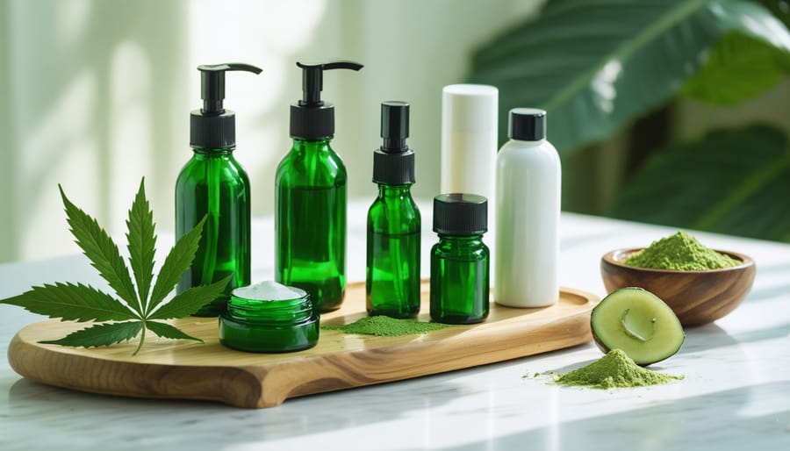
Compute the norm of the vector from the green glass pump bottle seen at (214, 193) to the green glass jar seen at (460, 260). Give it in m. Number only.
0.163

If I'm looking through this camera, how far away is the green powder pile seen at (386, 326), in m? Number only.
1.079

Give the 3D distance separating the point at (549, 381) and the white plastic bottle seen at (527, 213). Give it in m. Number only.
0.127

how far the wooden bowl seen at (685, 286) from the wooden serving tray seen at (302, 365)
Give it in m. Number only.
0.282

